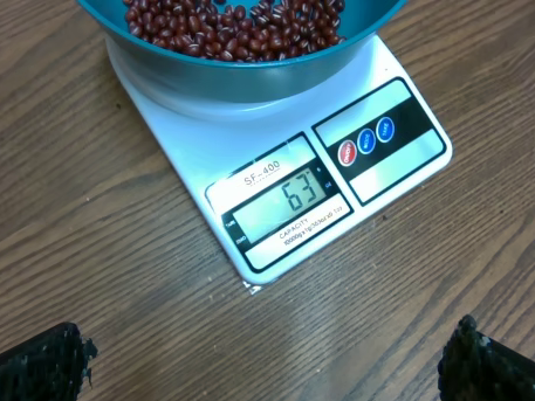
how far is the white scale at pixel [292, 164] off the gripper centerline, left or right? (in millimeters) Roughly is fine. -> 12mm to the right
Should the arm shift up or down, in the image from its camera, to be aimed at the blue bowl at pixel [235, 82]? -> up
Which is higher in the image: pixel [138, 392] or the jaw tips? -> the jaw tips
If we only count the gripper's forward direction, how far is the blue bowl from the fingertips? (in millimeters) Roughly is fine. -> 92mm
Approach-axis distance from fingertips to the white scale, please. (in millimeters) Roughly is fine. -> 139mm
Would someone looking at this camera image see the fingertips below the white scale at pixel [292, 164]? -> yes
